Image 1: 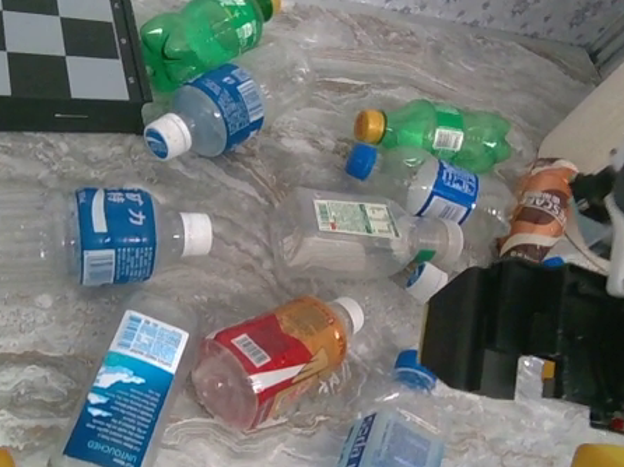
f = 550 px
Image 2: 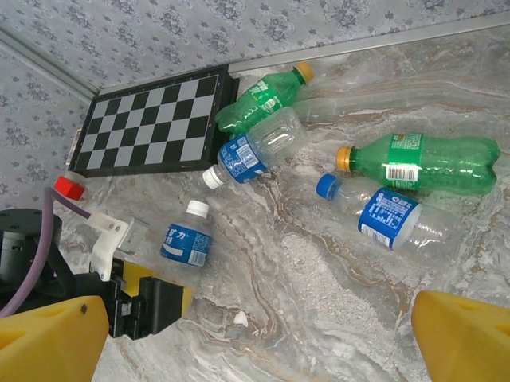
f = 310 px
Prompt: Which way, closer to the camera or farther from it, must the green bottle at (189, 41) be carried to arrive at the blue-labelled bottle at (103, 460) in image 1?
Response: closer

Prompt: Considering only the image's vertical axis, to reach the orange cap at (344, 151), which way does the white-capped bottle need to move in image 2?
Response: up

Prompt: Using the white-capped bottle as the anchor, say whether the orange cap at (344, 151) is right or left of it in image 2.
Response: right

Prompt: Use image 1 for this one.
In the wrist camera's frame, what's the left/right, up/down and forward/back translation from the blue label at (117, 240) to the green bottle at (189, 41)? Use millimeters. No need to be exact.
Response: right by 26 millimeters / up by 167 millimeters / forward by 105 millimeters

